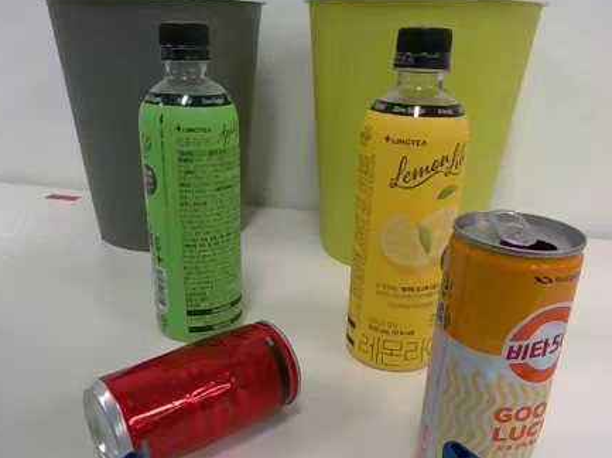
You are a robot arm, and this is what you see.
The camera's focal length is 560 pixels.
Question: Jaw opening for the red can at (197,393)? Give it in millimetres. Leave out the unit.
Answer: 52

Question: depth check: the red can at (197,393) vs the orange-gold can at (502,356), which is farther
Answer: red can

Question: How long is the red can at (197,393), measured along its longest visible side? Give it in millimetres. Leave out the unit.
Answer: 110

